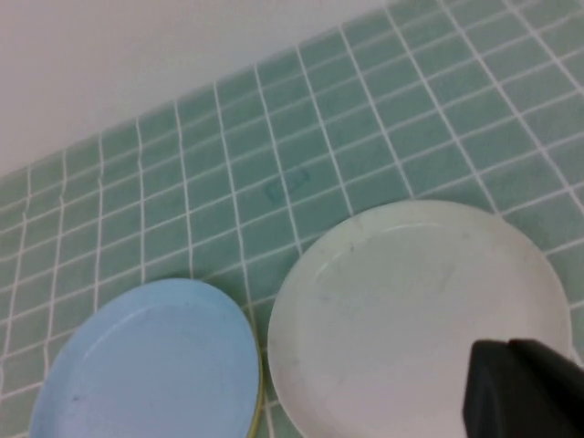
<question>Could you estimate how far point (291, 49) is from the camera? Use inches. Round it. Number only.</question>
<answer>24</answer>
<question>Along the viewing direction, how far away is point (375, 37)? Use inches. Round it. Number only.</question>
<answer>23</answer>
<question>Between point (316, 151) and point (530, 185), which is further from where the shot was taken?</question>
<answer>point (316, 151)</answer>
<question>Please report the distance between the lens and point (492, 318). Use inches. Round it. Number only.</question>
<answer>14</answer>
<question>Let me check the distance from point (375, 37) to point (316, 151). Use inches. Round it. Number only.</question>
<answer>6</answer>
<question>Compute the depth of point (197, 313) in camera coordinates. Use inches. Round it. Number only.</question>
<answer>18</answer>
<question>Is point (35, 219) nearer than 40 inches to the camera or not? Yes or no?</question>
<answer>Yes.</answer>
